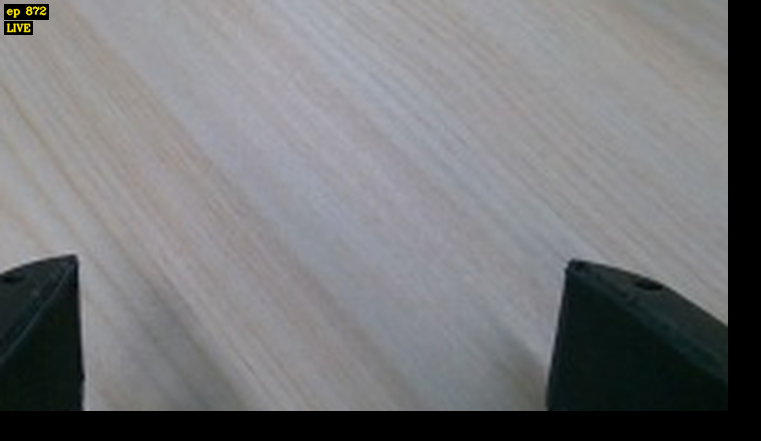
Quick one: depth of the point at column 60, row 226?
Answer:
Maybe 124 mm.
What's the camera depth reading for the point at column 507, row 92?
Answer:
Maybe 140 mm.
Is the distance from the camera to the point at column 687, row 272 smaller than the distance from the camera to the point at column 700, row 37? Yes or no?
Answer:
yes
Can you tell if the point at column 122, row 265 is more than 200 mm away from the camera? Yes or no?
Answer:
no
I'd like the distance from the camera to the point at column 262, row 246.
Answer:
That's 124 mm.
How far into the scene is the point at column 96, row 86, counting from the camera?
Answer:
139 mm, roughly.
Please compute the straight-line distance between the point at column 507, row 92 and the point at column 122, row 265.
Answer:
approx 78 mm
